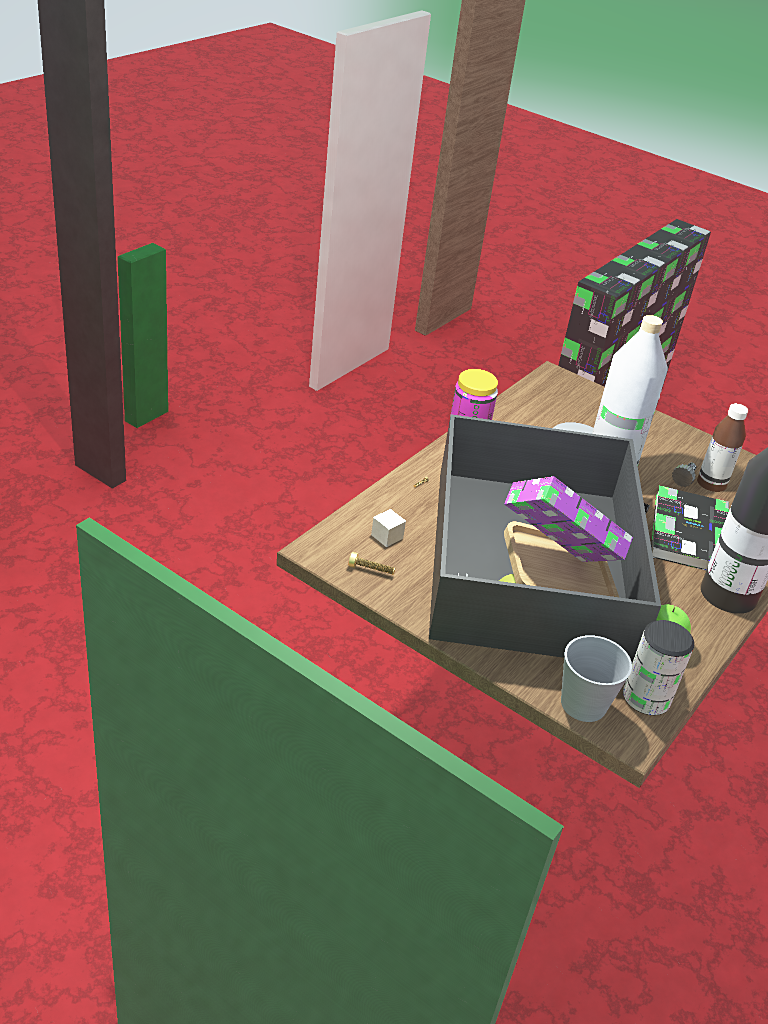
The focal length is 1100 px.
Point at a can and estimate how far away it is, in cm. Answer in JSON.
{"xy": [658, 667], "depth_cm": 143.3}
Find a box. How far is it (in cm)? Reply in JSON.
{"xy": [568, 520], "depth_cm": 153.2}
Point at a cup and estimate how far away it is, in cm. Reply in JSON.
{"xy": [596, 667], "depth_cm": 149.4}
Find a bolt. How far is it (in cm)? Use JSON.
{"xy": [684, 474], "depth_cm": 190.4}
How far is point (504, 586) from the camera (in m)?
1.49
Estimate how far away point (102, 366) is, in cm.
294.8
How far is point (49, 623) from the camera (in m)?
2.76
